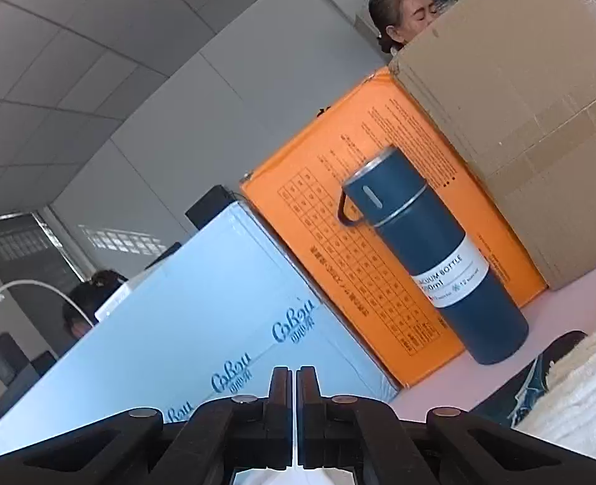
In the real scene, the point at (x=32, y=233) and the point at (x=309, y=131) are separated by 425 centimetres, point to point.
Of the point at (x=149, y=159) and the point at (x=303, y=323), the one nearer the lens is the point at (x=303, y=323).
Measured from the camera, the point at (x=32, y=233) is 390 centimetres away.
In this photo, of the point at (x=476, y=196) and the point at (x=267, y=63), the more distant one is the point at (x=267, y=63).
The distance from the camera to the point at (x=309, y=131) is 46 centimetres.
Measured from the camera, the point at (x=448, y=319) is 41 centimetres away.
